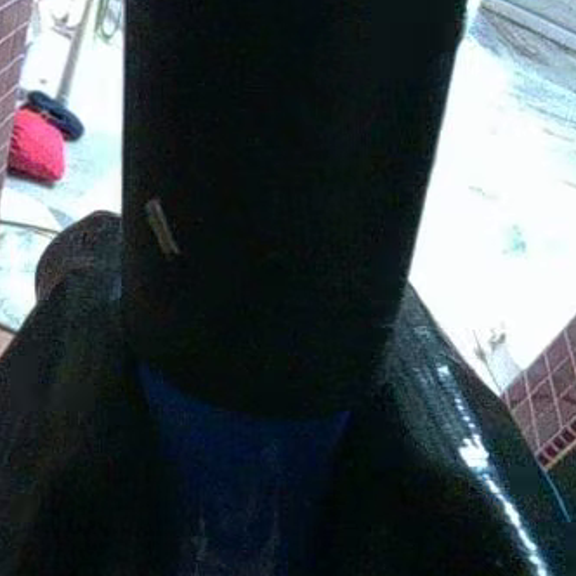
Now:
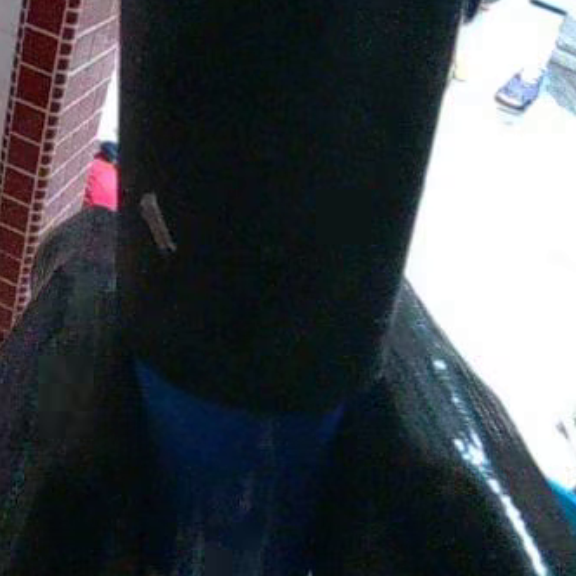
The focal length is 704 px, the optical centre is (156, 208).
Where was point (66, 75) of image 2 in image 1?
out of view
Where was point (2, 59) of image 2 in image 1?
out of view
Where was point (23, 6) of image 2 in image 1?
out of view
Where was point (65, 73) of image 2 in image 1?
out of view
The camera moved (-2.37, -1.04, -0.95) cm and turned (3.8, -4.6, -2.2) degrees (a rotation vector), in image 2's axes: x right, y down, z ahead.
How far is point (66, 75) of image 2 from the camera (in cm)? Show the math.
In image 1: out of view, so can't triangulate
Depth ≈ 85.8 cm
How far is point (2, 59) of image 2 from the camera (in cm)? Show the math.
In image 1: out of view, so can't triangulate
Depth ≈ 88.8 cm
